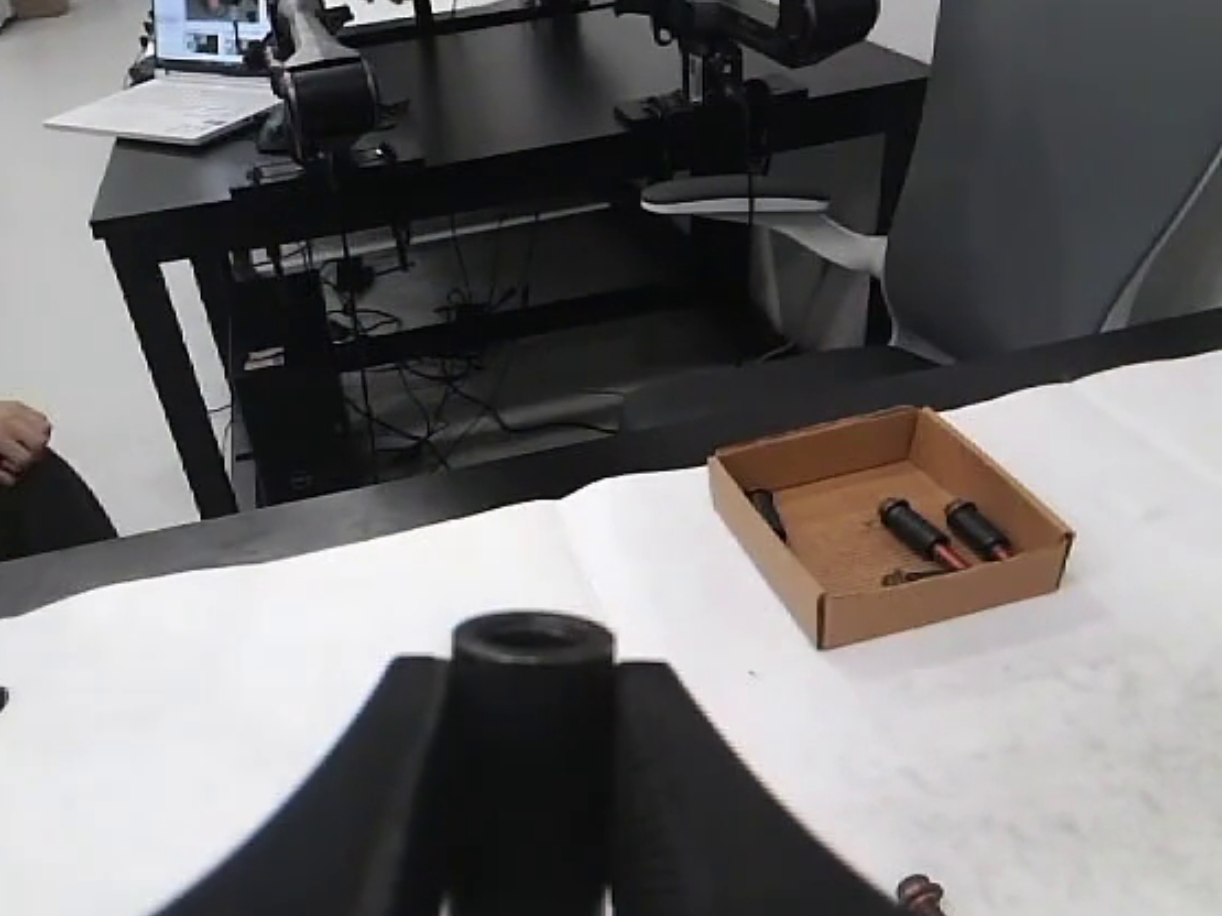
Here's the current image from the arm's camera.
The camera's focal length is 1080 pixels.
(1) Would you mind estimating how wide the box is? Tell me briefly.
Solution: Best guess: 17 cm.
(2) Which has the larger depth value, the black sleeve or the box? Answer in a sentence.
Solution: The box is further away.
(3) depth from camera for the black desk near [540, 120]
Tell me briefly.
Solution: Estimated at 155 cm.
